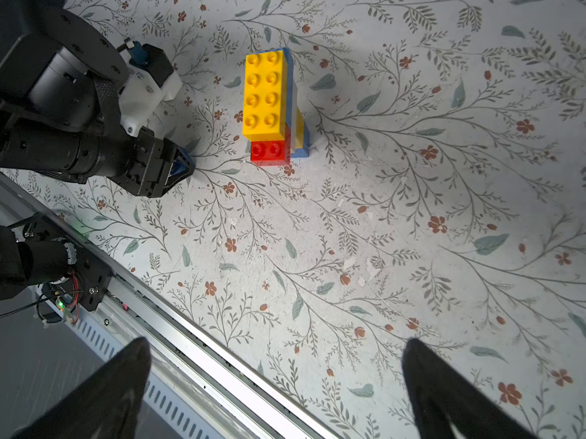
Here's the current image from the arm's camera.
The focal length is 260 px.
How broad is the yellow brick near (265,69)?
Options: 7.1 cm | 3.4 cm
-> 3.4 cm
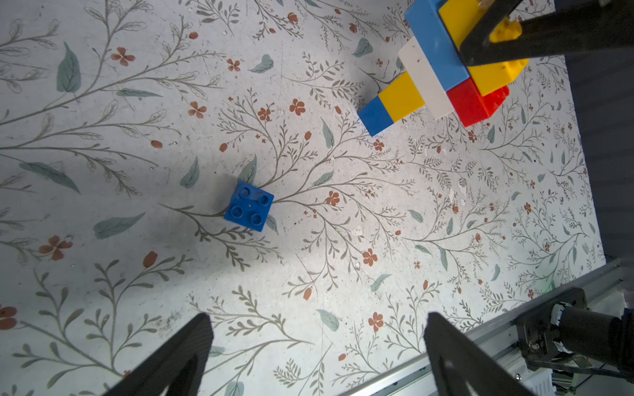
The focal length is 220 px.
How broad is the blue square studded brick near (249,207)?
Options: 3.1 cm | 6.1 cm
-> 3.1 cm
